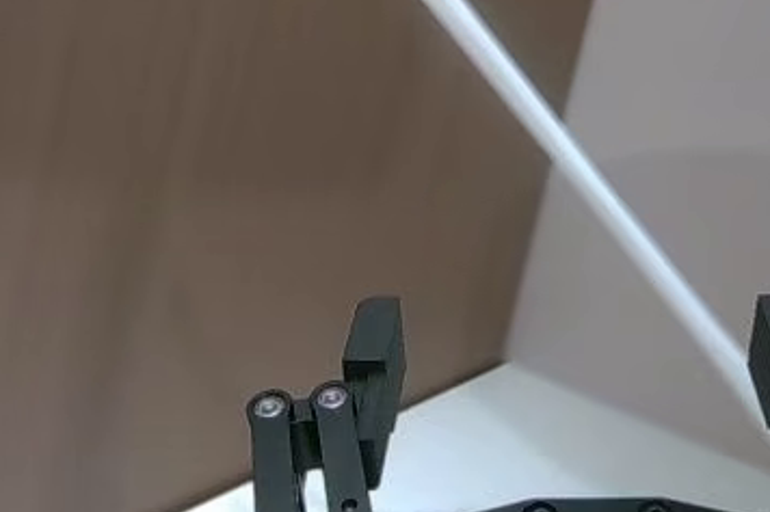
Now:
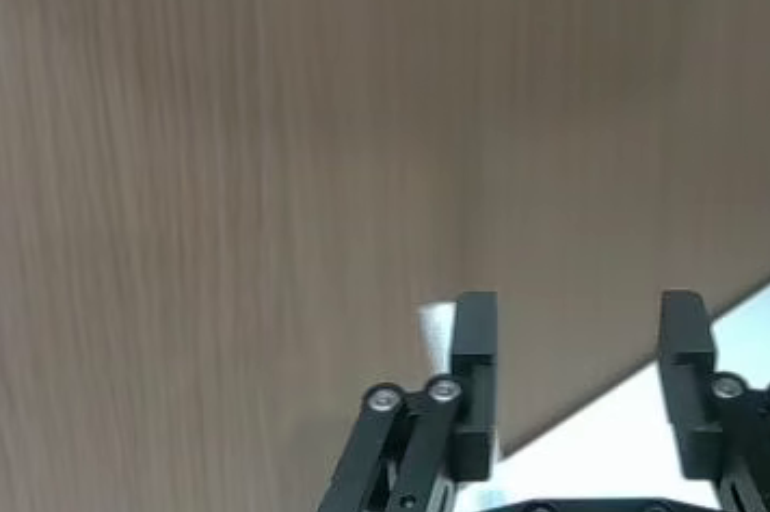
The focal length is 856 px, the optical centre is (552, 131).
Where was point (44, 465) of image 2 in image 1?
out of view
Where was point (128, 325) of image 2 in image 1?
out of view
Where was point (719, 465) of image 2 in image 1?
on the gripper
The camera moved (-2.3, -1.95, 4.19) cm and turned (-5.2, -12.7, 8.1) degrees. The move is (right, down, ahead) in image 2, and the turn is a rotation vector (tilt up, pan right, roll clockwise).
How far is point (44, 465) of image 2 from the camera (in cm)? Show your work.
In image 1: out of view, so can't triangulate
Depth by eye ≈ 30.3 cm
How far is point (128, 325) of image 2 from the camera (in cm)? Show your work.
In image 1: out of view, so can't triangulate
Depth by eye ≈ 31.5 cm
